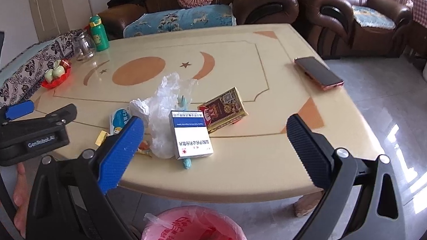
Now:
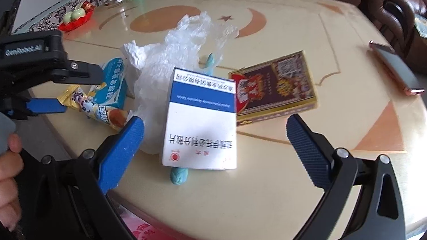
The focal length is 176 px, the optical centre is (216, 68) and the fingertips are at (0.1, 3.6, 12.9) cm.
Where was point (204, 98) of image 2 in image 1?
[189, 122]
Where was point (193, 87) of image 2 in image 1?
[183, 118]
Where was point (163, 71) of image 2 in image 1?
[163, 113]
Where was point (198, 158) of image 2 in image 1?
[194, 150]
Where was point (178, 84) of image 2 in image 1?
[176, 118]
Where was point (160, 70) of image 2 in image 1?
[161, 113]
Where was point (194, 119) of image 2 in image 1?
[188, 133]
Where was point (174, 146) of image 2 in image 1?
[182, 147]
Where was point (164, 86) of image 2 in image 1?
[165, 121]
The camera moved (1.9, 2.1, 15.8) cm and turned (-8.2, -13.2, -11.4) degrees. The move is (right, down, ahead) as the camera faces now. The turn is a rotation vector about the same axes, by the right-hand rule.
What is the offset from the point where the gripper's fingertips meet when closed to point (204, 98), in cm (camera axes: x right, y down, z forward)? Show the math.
Same point in image 1: (189, 122)
Lens distortion: too large to triangulate
Estimated depth ≈ 14.9 cm
Right of the camera = (x - centre x) * depth / focal length = (204 - 216) * 14.9 / 176 = -1.0 cm
Down from the camera = (y - centre y) * depth / focal length = (98 - 68) * 14.9 / 176 = 2.5 cm
Offset = (right, down, depth) - fingertips = (-1.0, 2.5, 14.9) - (0.1, 3.6, 12.9) = (-1.1, -1.1, 2.0) cm
Between the fingers? no
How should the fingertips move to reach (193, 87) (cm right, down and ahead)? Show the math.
Same point in image 1: (183, 118)
Lens distortion: too large to triangulate
Estimated depth ≈ 15.0 cm
Right of the camera = (x - centre x) * depth / focal length = (193 - 216) * 15.0 / 176 = -2.0 cm
Down from the camera = (y - centre y) * depth / focal length = (87 - 68) * 15.0 / 176 = 1.6 cm
Offset = (right, down, depth) - fingertips = (-2.0, 1.6, 15.0) - (0.1, 3.6, 12.9) = (-2.1, -2.0, 2.1) cm
Between the fingers? no
